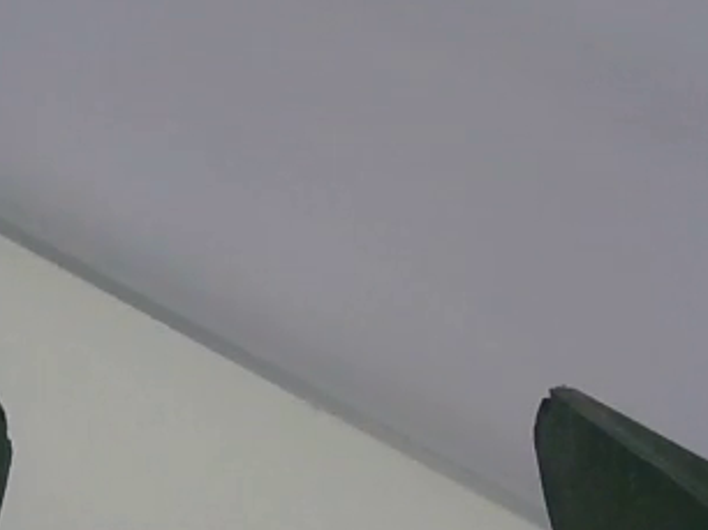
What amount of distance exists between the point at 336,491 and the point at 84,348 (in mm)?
260

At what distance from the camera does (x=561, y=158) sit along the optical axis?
664mm

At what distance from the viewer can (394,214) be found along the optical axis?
2.417 ft

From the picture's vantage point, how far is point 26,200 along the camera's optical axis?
2.912 ft

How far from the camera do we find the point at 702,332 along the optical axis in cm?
68.8

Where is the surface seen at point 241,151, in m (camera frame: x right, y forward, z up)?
(-0.096, 0.763, 0.096)

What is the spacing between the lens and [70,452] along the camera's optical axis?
2.317 ft

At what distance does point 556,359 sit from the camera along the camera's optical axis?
29.41 inches

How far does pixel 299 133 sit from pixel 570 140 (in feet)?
0.700

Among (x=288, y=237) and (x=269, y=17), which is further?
(x=288, y=237)

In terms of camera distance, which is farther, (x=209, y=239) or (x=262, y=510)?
(x=209, y=239)

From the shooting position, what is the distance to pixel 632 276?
0.687 meters

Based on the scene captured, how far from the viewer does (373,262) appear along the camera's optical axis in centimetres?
76.7

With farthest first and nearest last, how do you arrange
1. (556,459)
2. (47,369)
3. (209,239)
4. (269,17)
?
1. (209,239)
2. (47,369)
3. (269,17)
4. (556,459)

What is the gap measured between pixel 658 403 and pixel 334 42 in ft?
1.248

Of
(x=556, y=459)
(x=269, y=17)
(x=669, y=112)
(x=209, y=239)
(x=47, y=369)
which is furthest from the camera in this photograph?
(x=209, y=239)

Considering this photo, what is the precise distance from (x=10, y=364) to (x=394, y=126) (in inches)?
15.13

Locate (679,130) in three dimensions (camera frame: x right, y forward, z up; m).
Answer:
(0.217, 0.624, 0.089)

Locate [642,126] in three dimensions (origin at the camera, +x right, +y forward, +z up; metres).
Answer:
(0.194, 0.632, 0.094)

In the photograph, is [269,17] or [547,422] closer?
[547,422]

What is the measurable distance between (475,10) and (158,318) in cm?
41.5

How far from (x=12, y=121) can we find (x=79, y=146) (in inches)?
3.10

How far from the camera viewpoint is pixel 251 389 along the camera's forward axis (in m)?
0.815
